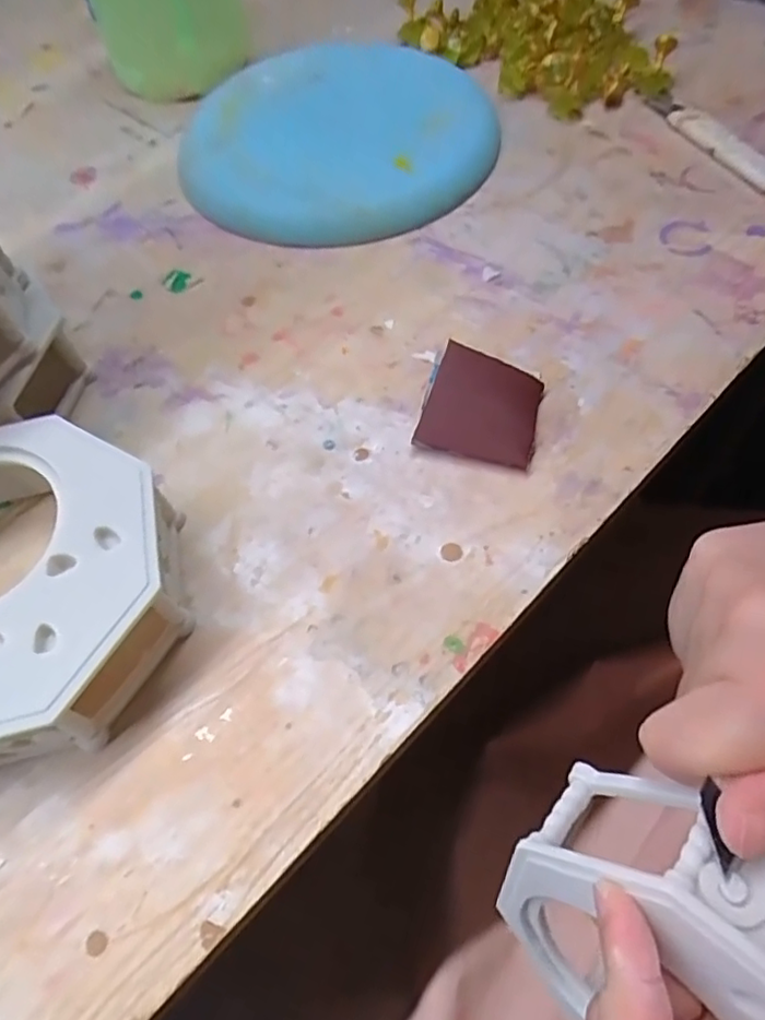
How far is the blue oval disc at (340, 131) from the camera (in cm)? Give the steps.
Edge pixels: (179, 143), (500, 143)
True size ~ 18.2 cm
Apparent size = 500 - 179 = 321 px
Focal length ~ 640 px
Depth = focal length * true size / apparent size = 640 * 18.2 / 321 = 36.3 cm
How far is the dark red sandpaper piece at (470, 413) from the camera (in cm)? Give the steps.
Edge pixels: (422, 407), (534, 444)
True size ~ 4.9 cm
Apparent size = sqrt((534 - 422)**2 + (444 - 407)**2) = 118 px
Depth = focal length * true size / apparent size = 640 * 4.9 / 118 = 26.6 cm
